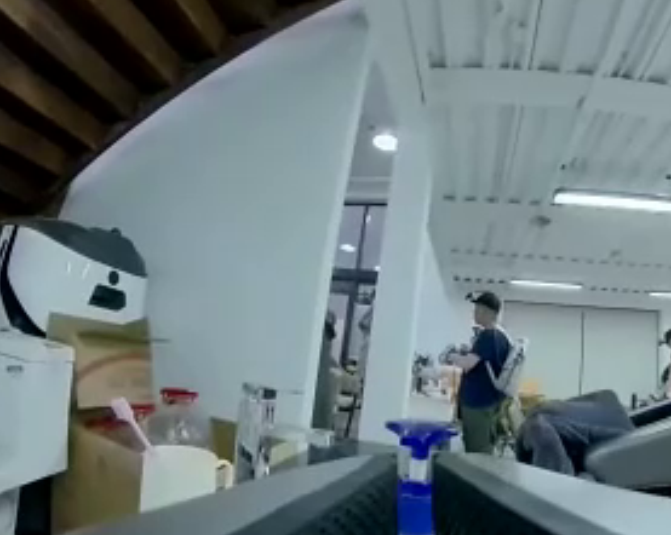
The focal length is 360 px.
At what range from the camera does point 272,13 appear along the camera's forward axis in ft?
5.390

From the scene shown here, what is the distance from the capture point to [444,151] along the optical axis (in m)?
3.006

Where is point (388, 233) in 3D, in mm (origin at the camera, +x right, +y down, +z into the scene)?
(325, -212, 2243)

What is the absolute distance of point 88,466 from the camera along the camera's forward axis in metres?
0.830

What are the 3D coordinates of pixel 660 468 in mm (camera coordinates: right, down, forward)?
(155, 101, 121)

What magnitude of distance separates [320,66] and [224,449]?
5.644 feet

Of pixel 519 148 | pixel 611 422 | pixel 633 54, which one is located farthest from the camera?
pixel 519 148

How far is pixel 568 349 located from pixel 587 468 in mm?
4894

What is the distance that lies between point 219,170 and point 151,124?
653 mm

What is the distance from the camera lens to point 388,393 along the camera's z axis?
197.4cm

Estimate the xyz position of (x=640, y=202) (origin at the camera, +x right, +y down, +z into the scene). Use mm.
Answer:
(2433, -564, 2303)

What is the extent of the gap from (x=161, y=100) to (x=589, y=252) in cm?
456.9

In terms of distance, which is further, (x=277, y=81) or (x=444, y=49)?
(x=444, y=49)

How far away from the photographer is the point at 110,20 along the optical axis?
1.312 metres

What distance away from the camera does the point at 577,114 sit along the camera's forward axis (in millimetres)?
2049

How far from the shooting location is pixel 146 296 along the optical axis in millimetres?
1581

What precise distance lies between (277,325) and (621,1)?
2256mm

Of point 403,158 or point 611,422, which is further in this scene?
point 403,158

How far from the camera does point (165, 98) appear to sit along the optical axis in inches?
68.53

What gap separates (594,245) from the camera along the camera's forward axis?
3688 millimetres

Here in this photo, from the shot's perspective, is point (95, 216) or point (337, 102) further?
point (95, 216)

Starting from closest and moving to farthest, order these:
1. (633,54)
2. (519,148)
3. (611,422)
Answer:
(611,422) < (633,54) < (519,148)

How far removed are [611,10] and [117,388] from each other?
268.5 cm
